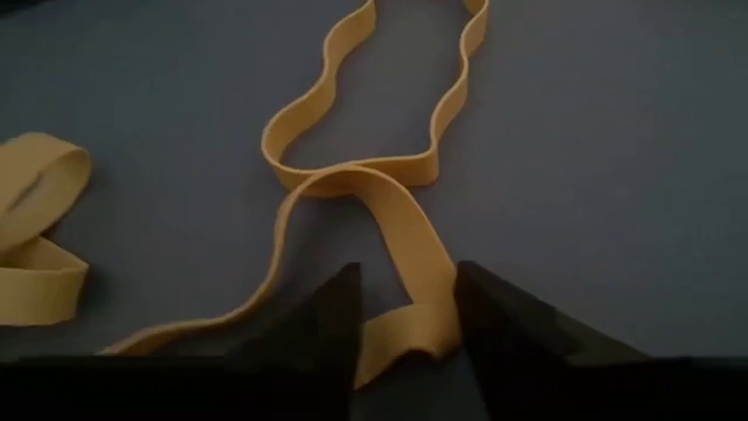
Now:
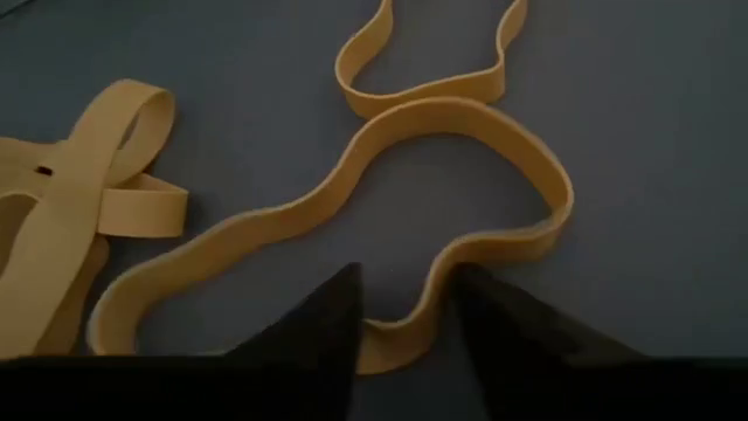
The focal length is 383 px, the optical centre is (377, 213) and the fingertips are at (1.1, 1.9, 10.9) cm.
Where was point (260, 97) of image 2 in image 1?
[184, 163]
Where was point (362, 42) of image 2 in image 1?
[294, 116]
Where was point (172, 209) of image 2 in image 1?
[65, 287]
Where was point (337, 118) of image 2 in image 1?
[263, 193]
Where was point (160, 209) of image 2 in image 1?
[51, 290]
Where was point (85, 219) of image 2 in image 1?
out of view
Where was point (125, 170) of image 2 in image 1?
[19, 232]
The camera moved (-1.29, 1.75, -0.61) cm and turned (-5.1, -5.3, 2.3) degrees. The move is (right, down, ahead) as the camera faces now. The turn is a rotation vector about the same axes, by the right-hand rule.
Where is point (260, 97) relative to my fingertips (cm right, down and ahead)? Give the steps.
Same point in image 1: (184, 163)
Lens distortion: small
Without the rotation = (184, 163) rotated by (5.1, 5.3, -2.3) degrees = (222, 138)
Shift in y = 138 - 97 = 41 px
Pixels from centre = 138 - 213 = -75 px
Depth = (focal length · move down - pixels from centre · move ahead) / shift = (383 · 1.75 - (-75) · (-0.61)) / 41 = (670.25 - 45.75) / 41 = 624.5 / 41 = 15.2 cm
Right of the camera = (x - centre x) · depth / focal length = (260 - 377) · 15.2 / 383 = -4.6 cm
Down from the camera = (y - centre y) · depth / focal length = (97 - 213) · 15.2 / 383 = -4.6 cm
Offset = (right, down, depth) - fingertips = (-4.6, -4.6, 15.2) - (1.1, 1.9, 10.9) = (-5.7, -6.5, 4.3) cm
Would closing now pinch that exact spot? no
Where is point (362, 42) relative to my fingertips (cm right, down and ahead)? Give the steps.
Same point in image 1: (294, 116)
Lens distortion: small
Without the rotation = (294, 116) rotated by (5.1, 5.3, -2.3) degrees = (324, 83)
Shift in y = 83 - 42 = 41 px
Pixels from centre = 83 - 213 = -130 px
Depth = (focal length · move down - pixels from centre · move ahead) / shift = (383 · 1.75 - (-130) · (-0.61)) / 41 = (670.25 - 79.3) / 41 = 590.95 / 41 = 14.4 cm
Right of the camera = (x - centre x) · depth / focal length = (362 - 377) · 14.4 / 383 = -0.6 cm
Down from the camera = (y - centre y) · depth / focal length = (42 - 213) · 14.4 / 383 = -6.4 cm
Offset = (right, down, depth) - fingertips = (-0.6, -6.4, 14.4) - (1.1, 1.9, 10.9) = (-1.7, -8.3, 3.5) cm
Would closing now pinch that exact spot? no
